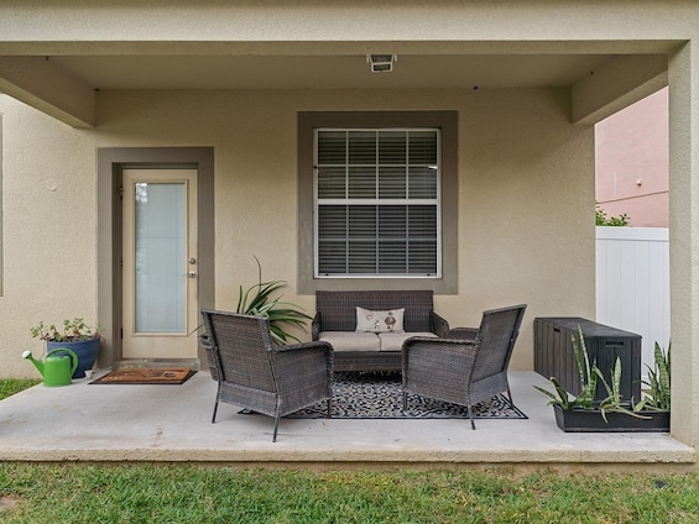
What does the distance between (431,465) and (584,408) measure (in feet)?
3.76

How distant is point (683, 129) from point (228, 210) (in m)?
4.14

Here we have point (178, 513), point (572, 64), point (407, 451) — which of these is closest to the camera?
point (178, 513)

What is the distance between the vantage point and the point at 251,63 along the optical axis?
4.76 meters

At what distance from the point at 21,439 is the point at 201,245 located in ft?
8.84

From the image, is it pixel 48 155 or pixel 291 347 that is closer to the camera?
pixel 291 347

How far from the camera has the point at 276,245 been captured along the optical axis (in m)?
5.58

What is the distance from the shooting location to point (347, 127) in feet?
18.5

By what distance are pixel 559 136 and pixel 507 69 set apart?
1.09 meters

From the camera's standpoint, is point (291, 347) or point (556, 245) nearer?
point (291, 347)

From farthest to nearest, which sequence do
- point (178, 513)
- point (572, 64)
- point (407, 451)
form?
point (572, 64) → point (407, 451) → point (178, 513)

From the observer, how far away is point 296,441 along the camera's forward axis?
3274 mm

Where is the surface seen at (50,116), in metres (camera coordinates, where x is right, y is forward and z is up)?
(-3.30, 5.48, 1.60)

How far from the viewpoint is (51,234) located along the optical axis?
18.1ft

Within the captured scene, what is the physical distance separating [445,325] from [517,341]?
114cm

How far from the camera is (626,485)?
10.1 feet

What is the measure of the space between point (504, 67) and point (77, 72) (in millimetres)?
4205

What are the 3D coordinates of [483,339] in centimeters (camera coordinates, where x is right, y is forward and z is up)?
(93, 357, -54)

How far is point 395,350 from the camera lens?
4.69 m

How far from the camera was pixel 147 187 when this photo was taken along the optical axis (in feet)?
18.6

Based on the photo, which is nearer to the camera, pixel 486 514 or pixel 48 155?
pixel 486 514

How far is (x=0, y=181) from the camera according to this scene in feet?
18.0

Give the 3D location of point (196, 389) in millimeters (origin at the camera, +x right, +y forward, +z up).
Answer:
(-1409, 4603, -1175)
